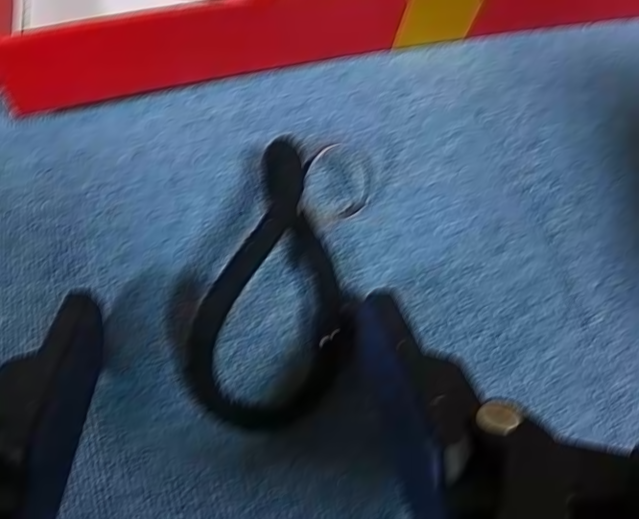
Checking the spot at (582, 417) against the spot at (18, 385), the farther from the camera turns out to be the spot at (582, 417).
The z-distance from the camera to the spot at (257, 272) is 137 millimetres.
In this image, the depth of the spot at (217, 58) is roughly 147 millimetres.
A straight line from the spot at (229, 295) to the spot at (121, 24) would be 69 millimetres long.
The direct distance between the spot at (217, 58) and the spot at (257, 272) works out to 58 millimetres.
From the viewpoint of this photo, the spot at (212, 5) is 129 millimetres away.
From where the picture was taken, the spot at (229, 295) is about 132 millimetres away.
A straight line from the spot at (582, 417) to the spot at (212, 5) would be 134 millimetres long.
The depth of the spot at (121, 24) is 125 millimetres.
